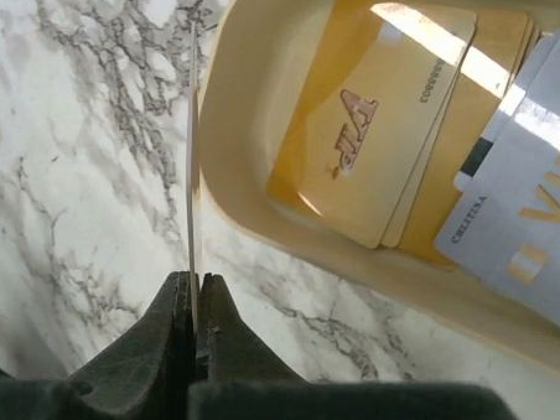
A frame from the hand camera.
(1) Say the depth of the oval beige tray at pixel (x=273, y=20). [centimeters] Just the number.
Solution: 20.3
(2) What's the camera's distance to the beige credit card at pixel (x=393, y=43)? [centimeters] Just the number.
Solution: 19.2
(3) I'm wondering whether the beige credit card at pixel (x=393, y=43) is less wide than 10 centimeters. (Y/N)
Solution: Y
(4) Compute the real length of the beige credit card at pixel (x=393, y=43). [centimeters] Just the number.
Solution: 8.4
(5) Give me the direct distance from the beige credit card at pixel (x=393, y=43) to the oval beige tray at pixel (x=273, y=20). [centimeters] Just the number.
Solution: 4.5
